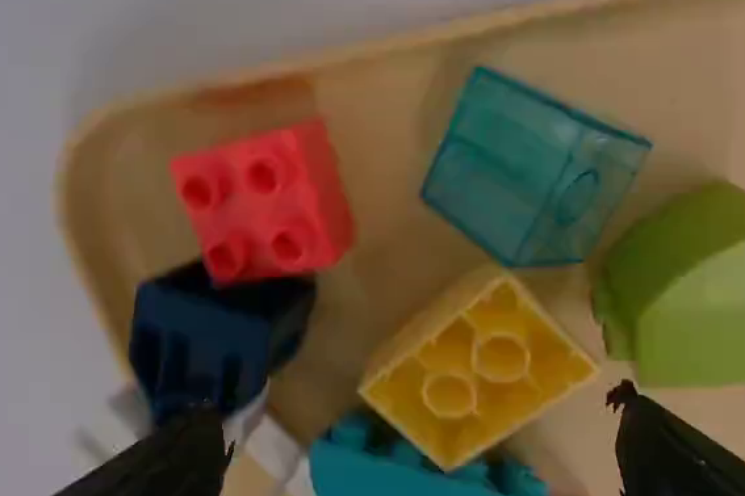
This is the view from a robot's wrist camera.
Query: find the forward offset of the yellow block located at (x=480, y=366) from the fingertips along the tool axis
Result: 23 mm.
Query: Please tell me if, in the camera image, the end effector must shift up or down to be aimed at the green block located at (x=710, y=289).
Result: Up.
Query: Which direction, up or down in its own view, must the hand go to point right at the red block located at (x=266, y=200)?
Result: Up.
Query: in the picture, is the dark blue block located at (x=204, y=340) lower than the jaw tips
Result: No.
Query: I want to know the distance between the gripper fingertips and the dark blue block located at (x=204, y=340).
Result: 58 mm.
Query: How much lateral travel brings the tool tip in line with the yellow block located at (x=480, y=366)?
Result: 14 mm to the right.
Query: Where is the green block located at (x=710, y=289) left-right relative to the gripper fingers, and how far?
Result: 57 mm to the right.
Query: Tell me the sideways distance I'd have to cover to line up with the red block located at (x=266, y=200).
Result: 36 mm to the left.
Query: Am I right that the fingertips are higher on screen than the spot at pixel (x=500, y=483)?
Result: Yes.
